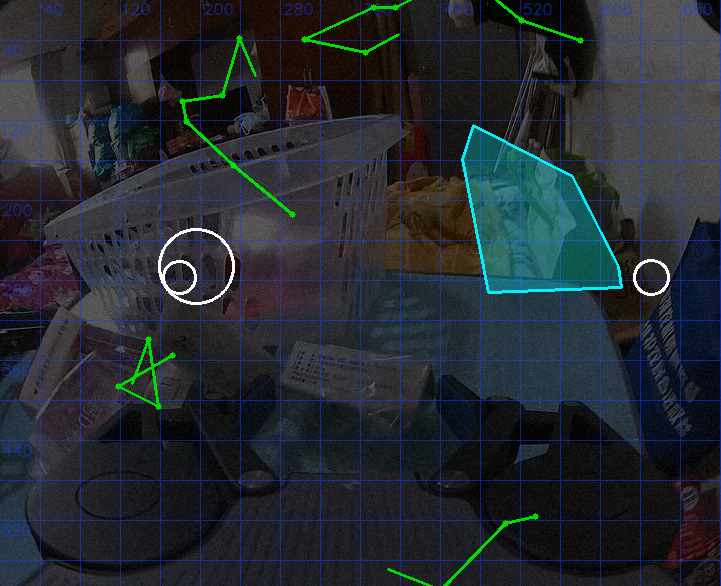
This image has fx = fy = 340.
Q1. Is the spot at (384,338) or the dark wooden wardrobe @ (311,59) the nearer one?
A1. The spot at (384,338)

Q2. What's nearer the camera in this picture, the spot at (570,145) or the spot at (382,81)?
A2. The spot at (570,145)

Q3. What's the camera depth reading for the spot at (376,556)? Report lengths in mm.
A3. 40 mm

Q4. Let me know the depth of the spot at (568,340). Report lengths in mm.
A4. 182 mm

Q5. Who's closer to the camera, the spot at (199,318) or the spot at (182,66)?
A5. The spot at (199,318)

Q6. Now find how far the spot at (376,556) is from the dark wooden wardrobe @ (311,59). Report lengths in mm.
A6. 2506 mm

